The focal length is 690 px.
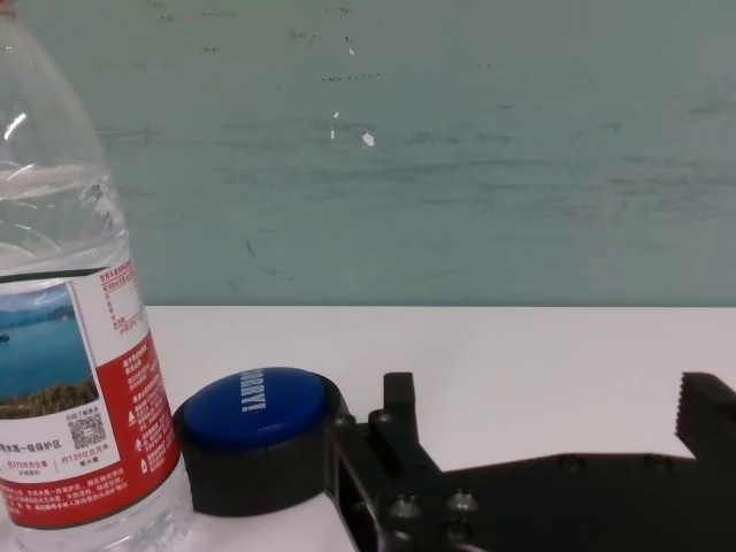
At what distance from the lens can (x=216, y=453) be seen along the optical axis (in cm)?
29.1

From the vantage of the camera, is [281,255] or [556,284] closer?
[556,284]

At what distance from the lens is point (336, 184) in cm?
50.4

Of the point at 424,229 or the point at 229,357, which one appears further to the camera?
the point at 424,229

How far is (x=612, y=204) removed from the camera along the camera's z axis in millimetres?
456

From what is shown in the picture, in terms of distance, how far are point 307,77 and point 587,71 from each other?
18.5 centimetres

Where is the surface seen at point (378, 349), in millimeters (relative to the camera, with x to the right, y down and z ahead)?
(0, 41, 450)

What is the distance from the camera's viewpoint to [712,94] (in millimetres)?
419

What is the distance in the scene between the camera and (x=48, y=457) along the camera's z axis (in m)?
0.23

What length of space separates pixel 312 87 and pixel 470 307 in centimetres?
19.1

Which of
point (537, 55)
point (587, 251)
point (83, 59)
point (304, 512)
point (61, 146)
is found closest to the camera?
point (61, 146)

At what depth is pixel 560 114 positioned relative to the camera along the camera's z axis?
0.45m

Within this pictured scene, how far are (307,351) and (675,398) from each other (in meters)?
0.22

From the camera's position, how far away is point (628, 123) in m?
0.44

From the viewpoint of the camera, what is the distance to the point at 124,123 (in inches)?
21.08

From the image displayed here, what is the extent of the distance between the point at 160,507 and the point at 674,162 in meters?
0.36

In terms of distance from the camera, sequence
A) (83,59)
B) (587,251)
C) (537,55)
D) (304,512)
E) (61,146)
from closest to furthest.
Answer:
1. (61,146)
2. (304,512)
3. (537,55)
4. (587,251)
5. (83,59)

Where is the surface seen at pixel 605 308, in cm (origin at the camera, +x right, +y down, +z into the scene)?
(15.4, 1.6, 47.4)

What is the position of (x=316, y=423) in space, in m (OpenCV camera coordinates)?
(-0.027, 0.060, 0.301)

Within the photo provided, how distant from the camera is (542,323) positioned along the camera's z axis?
1.514 feet

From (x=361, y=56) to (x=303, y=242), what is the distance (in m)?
0.14

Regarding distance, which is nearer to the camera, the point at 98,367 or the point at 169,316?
the point at 98,367

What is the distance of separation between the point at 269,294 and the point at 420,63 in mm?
212
